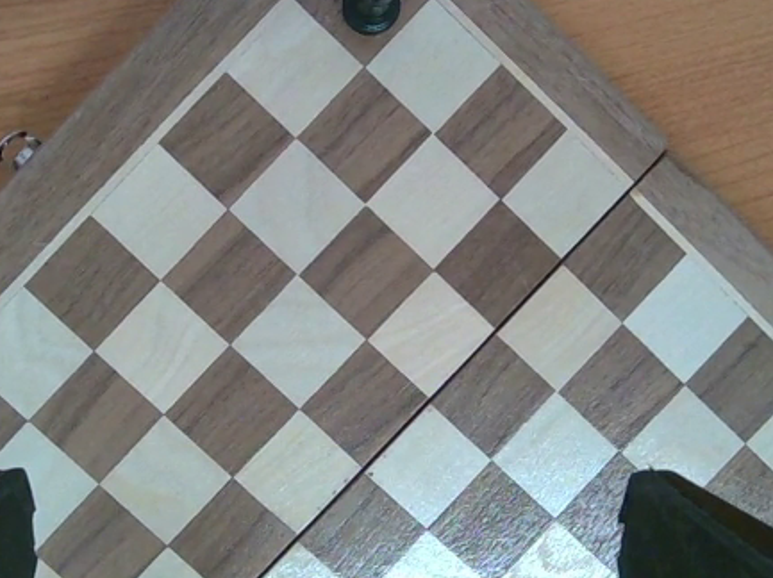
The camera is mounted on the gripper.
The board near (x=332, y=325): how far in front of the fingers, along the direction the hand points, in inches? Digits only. 4.7
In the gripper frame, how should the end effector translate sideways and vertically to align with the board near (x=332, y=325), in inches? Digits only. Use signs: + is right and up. (0.1, -1.6)
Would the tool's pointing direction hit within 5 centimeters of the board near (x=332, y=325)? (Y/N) Y
